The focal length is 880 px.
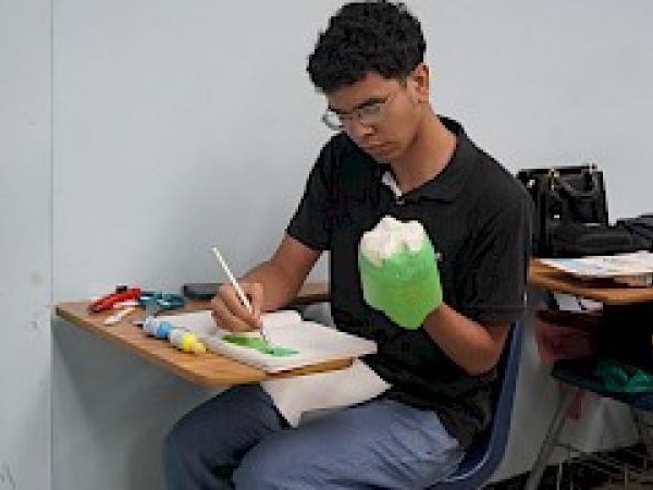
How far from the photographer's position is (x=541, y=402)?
8.50 ft

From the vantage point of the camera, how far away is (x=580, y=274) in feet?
6.47

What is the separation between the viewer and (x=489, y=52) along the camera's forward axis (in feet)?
7.42

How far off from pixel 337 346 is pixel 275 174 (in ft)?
2.10

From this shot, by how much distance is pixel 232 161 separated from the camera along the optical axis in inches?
74.1

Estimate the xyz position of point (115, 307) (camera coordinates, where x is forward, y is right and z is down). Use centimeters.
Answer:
(167, -40, 12)

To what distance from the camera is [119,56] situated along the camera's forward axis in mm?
1710

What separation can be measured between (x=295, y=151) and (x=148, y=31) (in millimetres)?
424

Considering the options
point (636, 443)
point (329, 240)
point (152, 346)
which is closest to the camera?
point (152, 346)

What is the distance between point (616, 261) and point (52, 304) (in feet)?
4.18

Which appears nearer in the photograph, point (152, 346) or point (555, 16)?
point (152, 346)

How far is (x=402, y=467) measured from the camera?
58.3 inches

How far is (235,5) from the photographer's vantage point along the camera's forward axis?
1.82 m

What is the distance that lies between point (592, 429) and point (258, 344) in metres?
1.70

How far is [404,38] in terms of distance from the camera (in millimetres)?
1443

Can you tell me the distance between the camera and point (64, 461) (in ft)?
5.95

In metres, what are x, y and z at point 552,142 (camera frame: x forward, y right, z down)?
(2.46, 0.64, -0.29)

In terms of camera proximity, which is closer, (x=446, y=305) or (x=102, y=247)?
(x=446, y=305)

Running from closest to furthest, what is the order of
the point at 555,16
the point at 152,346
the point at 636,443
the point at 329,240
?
the point at 152,346 → the point at 329,240 → the point at 555,16 → the point at 636,443

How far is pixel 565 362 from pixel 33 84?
4.89ft

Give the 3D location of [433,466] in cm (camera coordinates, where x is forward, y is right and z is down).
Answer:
(152, 19, 38)

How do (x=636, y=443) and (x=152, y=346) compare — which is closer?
(x=152, y=346)

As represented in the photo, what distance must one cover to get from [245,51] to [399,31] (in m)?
0.50
